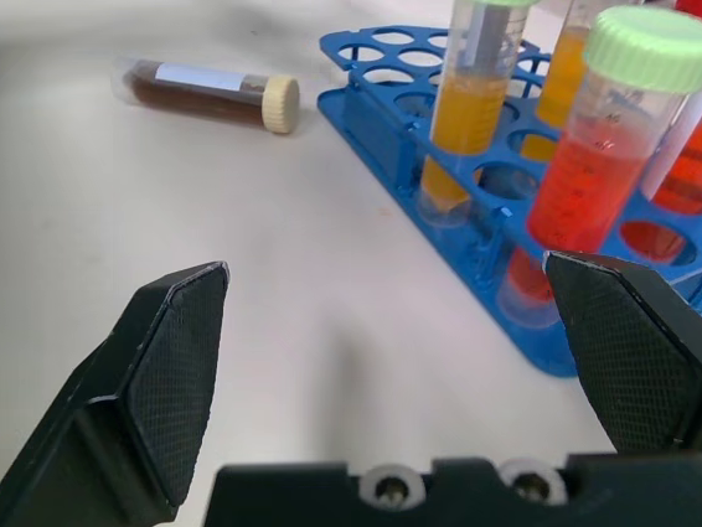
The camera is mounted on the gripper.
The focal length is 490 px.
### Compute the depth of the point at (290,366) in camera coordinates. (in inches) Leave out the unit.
7.0

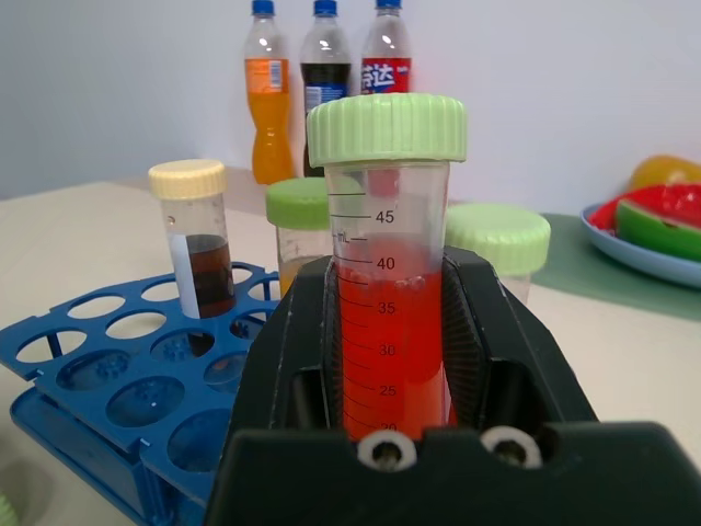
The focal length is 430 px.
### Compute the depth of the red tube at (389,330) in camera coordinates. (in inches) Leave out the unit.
3.8

